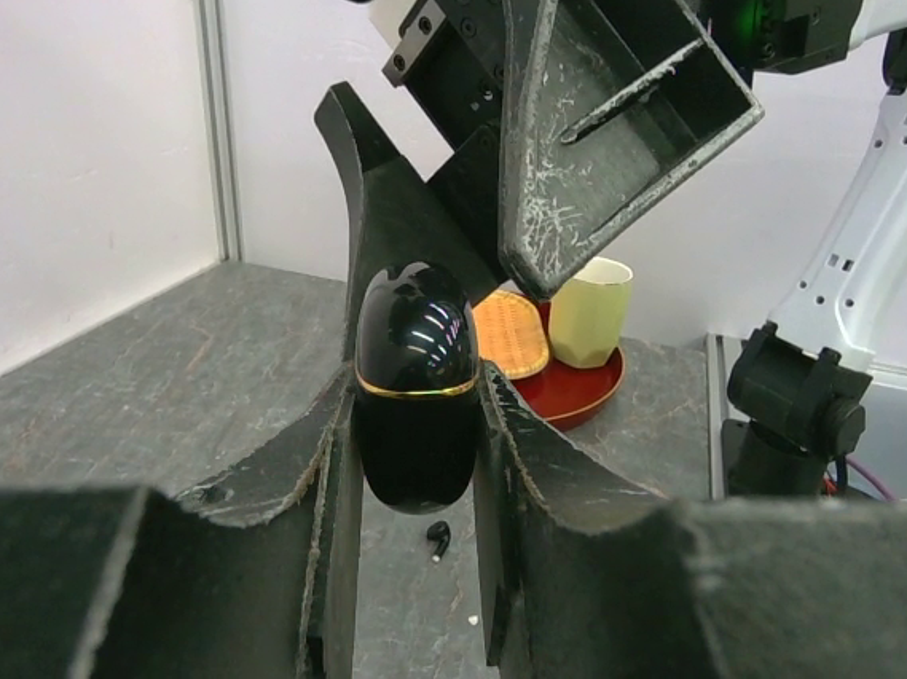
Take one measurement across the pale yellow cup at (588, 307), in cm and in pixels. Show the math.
Physical size ≈ 12.3 cm
Opposite edges: (572, 365), (603, 259)
Size in pixels = √((603 − 572)² + (365 − 259)²) = 110 px
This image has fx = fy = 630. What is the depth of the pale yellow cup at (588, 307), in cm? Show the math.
Distance from the camera = focal length × physical size ÷ size in pixels = 630 × 12.3 ÷ 110 = 70.4 cm
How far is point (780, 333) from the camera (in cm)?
46.5
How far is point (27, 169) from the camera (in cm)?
68.0
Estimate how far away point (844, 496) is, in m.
0.531
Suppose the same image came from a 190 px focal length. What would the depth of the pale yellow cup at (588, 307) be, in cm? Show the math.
Distance from the camera = focal length × physical size ÷ size in pixels = 190 × 12.3 ÷ 110 = 21.2 cm
